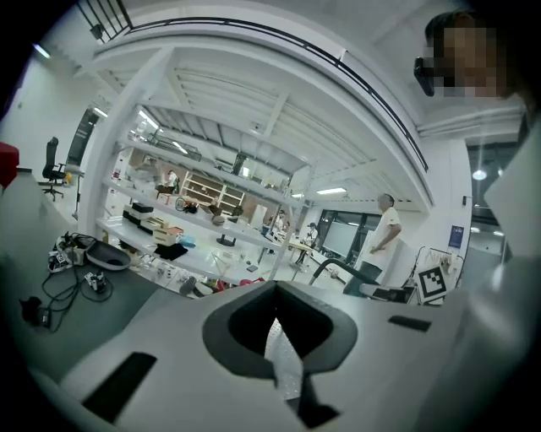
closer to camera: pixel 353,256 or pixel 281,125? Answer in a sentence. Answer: Comparing pixel 353,256 with pixel 281,125, the nearer to the camera is pixel 281,125.
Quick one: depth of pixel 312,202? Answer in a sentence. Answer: From where the picture was taken, pixel 312,202 is about 5.6 metres away.
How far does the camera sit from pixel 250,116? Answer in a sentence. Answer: Pixel 250,116 sits 2.0 metres from the camera.
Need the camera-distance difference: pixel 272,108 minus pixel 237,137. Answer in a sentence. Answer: Along the optical axis, pixel 272,108 is offset behind pixel 237,137 by 0.5 metres.
